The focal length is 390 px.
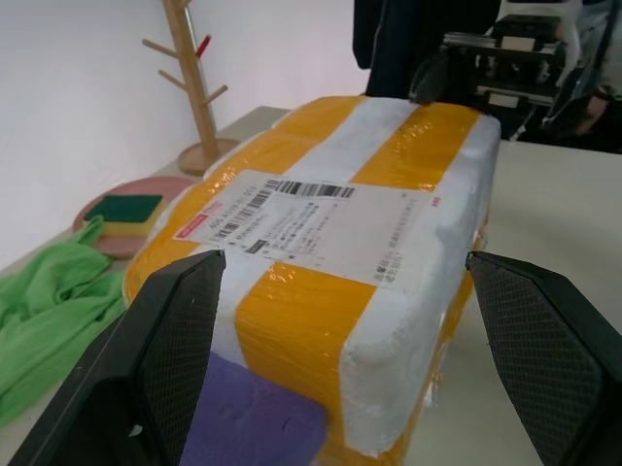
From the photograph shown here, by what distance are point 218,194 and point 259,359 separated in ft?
0.35

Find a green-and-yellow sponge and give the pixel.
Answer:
(121, 210)

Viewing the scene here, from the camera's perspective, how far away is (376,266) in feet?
0.54

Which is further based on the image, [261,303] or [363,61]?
[363,61]

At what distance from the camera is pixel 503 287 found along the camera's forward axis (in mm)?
86

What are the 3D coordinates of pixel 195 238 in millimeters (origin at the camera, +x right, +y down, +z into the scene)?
(-57, 1, 194)

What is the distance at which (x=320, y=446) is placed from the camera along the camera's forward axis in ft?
0.52

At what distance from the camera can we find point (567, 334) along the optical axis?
6.5cm

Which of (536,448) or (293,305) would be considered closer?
(536,448)

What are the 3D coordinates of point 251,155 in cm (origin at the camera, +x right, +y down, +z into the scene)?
(-3.9, -5.5, 26.2)

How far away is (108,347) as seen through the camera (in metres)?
0.06

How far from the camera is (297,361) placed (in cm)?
15.0

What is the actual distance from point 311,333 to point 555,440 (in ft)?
0.29

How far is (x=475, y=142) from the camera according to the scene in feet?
0.79

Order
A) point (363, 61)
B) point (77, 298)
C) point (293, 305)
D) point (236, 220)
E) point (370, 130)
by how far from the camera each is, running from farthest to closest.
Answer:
point (363, 61) > point (77, 298) > point (370, 130) > point (236, 220) > point (293, 305)

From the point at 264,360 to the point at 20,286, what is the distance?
424mm

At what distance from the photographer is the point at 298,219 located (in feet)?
0.65

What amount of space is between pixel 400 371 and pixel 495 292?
71mm

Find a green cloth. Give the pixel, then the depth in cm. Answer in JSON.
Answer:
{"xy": [49, 310], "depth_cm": 41.1}
